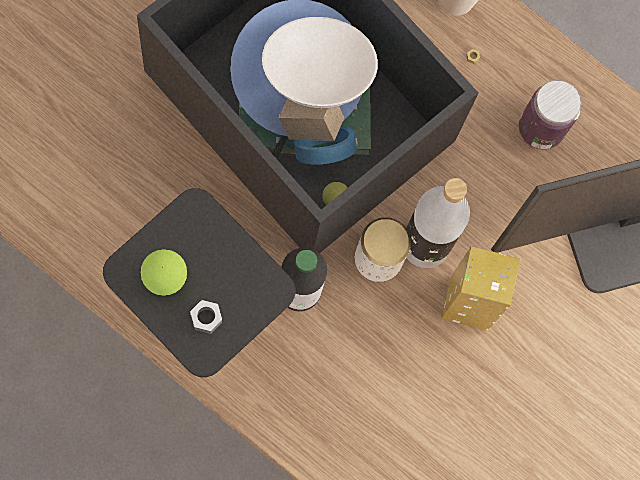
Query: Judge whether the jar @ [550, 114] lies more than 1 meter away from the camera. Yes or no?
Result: Yes.
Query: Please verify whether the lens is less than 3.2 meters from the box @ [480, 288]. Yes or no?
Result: Yes.
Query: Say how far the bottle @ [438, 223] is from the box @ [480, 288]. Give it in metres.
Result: Approx. 0.11 meters.
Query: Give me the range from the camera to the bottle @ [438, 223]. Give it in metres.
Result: Approx. 2.07 meters.
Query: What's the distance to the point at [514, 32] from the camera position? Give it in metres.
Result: Approx. 2.38 meters.
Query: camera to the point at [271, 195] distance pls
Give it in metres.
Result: Approx. 2.18 meters.
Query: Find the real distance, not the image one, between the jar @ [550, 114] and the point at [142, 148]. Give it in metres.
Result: Approx. 0.63 meters.
